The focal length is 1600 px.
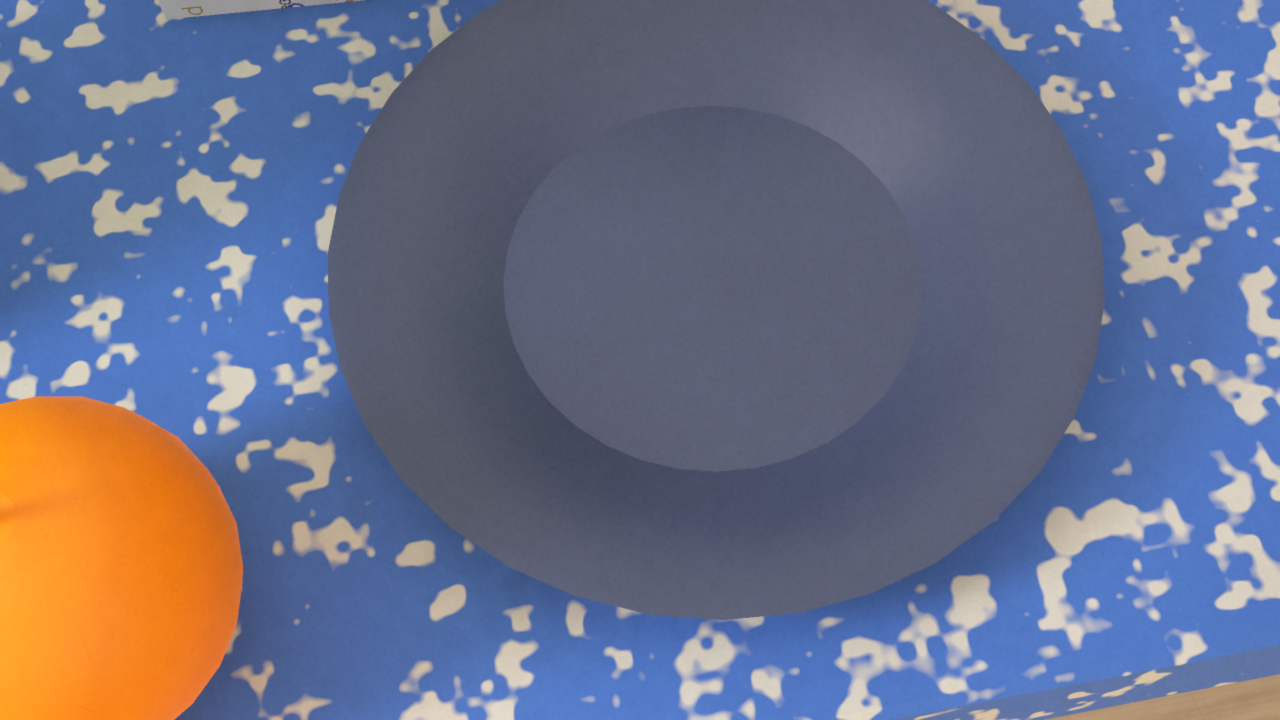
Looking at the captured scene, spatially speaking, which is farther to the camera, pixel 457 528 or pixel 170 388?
pixel 170 388

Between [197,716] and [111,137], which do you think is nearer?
[197,716]

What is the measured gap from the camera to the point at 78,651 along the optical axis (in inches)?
9.66

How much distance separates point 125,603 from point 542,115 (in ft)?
0.46

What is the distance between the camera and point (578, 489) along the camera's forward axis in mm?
297

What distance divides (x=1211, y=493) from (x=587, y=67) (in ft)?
0.50

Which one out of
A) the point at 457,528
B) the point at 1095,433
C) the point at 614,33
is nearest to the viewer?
the point at 457,528

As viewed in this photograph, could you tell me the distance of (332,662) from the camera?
29.4cm

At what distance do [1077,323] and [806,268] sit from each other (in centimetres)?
5.5

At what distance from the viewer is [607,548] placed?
0.947 feet

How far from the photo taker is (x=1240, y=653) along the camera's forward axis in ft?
0.97

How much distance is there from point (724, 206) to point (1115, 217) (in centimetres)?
8.1

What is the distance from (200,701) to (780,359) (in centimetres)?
12.7

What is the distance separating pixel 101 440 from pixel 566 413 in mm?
90

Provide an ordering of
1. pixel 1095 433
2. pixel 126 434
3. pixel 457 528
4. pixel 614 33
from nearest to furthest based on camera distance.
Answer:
1. pixel 126 434
2. pixel 457 528
3. pixel 1095 433
4. pixel 614 33

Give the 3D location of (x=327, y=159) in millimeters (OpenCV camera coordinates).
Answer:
(-67, -43, 344)

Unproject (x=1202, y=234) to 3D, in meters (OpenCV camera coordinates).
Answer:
(0.116, -0.026, 0.331)

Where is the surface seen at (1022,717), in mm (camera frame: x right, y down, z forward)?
(74, 69, 309)

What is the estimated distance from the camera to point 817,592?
281 millimetres

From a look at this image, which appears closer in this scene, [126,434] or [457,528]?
[126,434]

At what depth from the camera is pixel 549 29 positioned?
0.34 metres

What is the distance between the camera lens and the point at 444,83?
33.3cm

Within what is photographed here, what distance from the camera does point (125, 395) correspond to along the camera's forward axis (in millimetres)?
320
